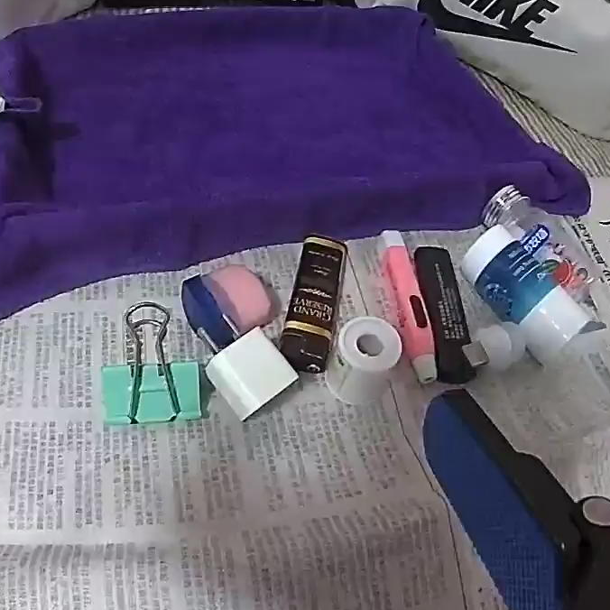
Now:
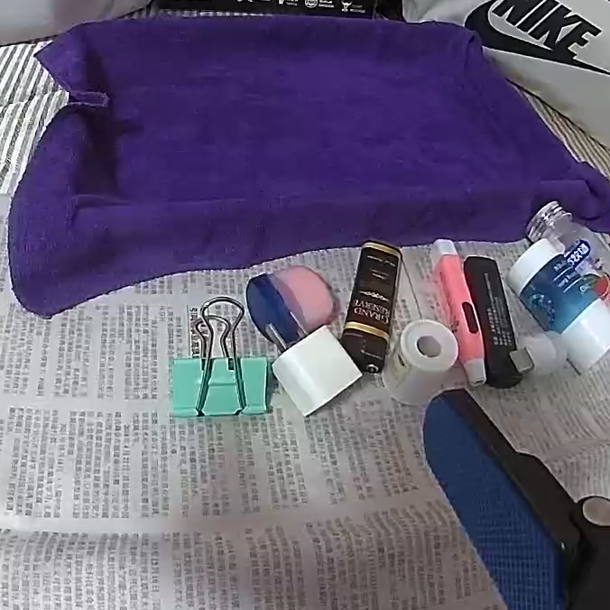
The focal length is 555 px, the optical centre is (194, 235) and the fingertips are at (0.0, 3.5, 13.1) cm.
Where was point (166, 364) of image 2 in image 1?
[99, 371]
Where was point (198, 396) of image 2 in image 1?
[131, 403]
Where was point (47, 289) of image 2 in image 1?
out of view
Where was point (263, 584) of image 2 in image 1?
[197, 595]
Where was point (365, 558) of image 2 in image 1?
[304, 567]
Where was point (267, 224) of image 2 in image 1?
[201, 223]
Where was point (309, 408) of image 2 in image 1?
[245, 412]
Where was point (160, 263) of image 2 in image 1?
[94, 269]
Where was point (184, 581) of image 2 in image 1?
[116, 592]
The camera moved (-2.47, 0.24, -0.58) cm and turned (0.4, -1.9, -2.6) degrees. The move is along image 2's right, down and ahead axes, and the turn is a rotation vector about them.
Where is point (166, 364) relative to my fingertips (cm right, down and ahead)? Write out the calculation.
Same point in image 1: (99, 371)
Lens distortion: small
Without the rotation = (99, 371) rotated by (-0.4, 1.9, 2.6) degrees = (112, 370)
Parallax in x = 112 − 166 = -54 px
Pixels from centre = 112 − 194 = -82 px
Depth = (focal length × move right − pixels from centre × move ahead) ÷ parallax = (555 × (-2.47) − (-82) × (-0.58)) ÷ (-54) = (-1370.85 − 47.56) ÷ (-54) = -1418.41 ÷ (-54) = 26.3 cm
Right of the camera = (x − centre x) × depth ÷ focal length = (166 − 194) × 26.3 ÷ 555 = -1.3 cm
Down from the camera = (y − centre y) × depth ÷ focal length = (364 − 235) × 26.3 ÷ 555 = 6.1 cm
From the fingertips = (right, down, depth) − fingertips = (-1.3, 6.1, 26.3) − (0.0, 3.5, 13.1) = (-1.3, 2.6, 13.2) cm
Is that point where the fingertips would close? no
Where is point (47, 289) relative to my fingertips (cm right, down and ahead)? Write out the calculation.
Same point in image 1: out of view, so can't triangulate
Estimated depth ≈ 26.1 cm
Right of the camera ≈ -7.1 cm
Down from the camera ≈ 2.6 cm
From the fingertips = (right, down, depth) − fingertips = (-7.1, 2.6, 26.1) − (0.0, 3.5, 13.1) = (-7.1, -0.9, 13.0) cm
Is that point where the fingertips would close? no
